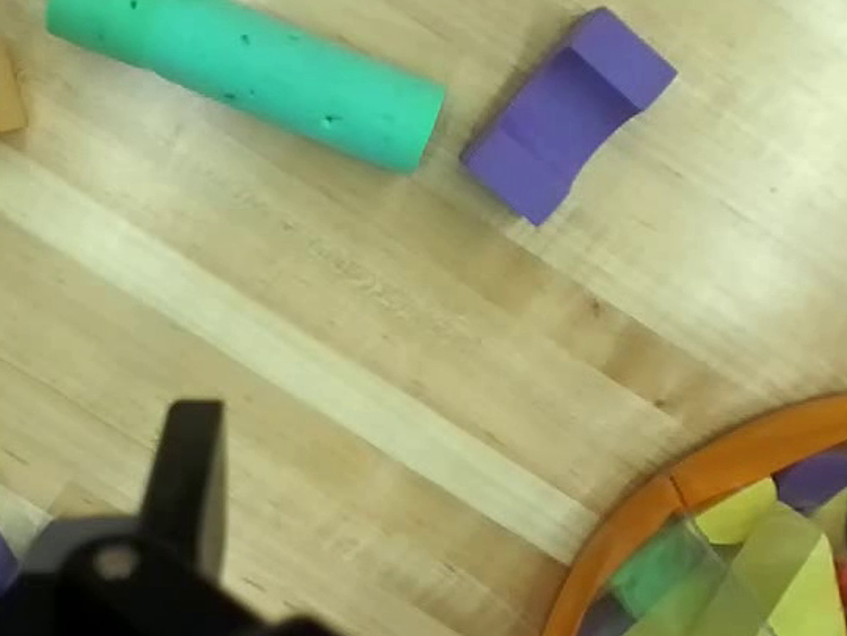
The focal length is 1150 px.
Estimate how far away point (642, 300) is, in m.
0.48
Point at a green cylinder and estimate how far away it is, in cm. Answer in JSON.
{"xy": [124, 11], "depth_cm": 44.1}
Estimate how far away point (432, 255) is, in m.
0.48
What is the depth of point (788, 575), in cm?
40.5
